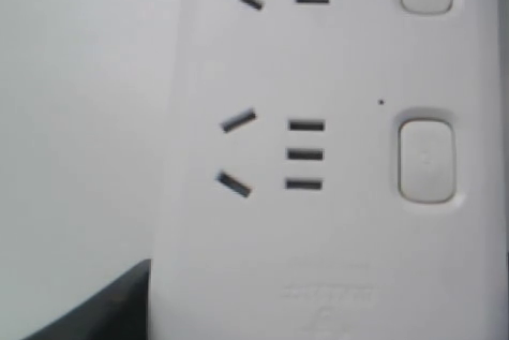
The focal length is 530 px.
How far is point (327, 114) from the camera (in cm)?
10.5
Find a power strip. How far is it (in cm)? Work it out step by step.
Position in the image: (327, 252)
Edges: (179, 183), (504, 183)
Size in pixels = 504 − 179 = 325 px
True size ≈ 6.4 cm
Depth = focal length × true size / size in pixels = 530 × 6.4 / 325 = 10.4 cm
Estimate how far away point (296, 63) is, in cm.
10.8
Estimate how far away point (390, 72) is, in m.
0.108
